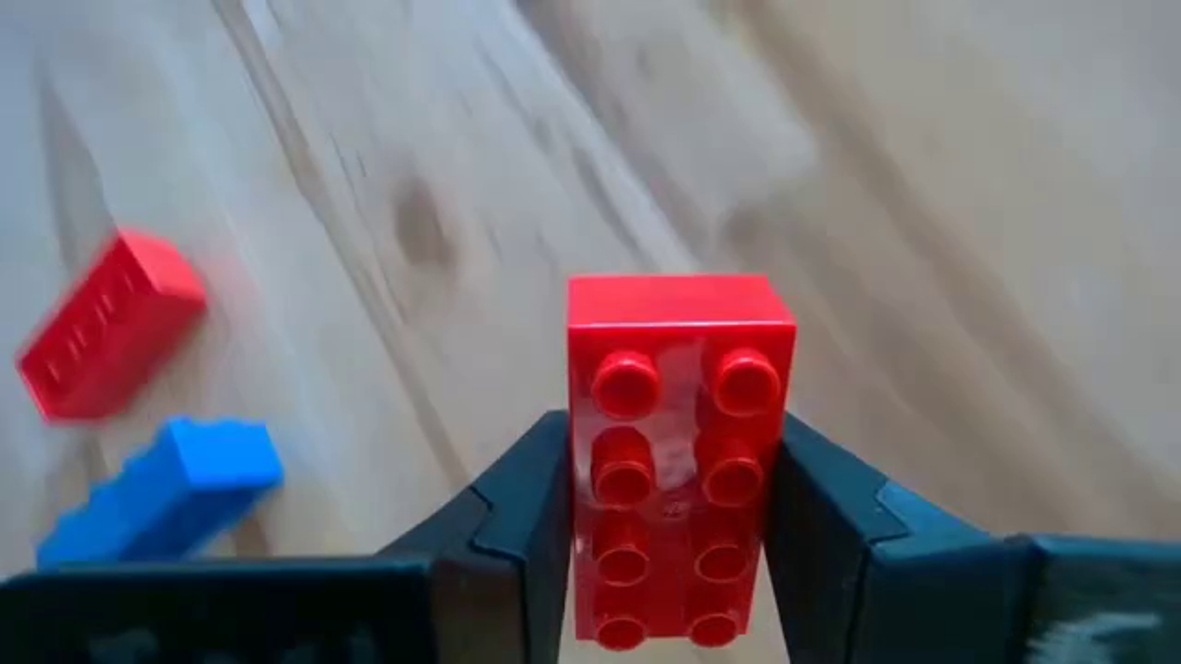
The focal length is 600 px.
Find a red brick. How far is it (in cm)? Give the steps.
Position in the image: (678, 443)
Endpoints: (572, 462), (772, 462)
Span in the image = 772 - 572 = 200 px
Actual span ~ 2.9 cm
Depth = focal length * actual span / span in the image = 600 * 2.9 / 200 = 8.7 cm
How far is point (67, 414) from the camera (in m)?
0.203
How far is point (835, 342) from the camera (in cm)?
15.0
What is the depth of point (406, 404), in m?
0.186
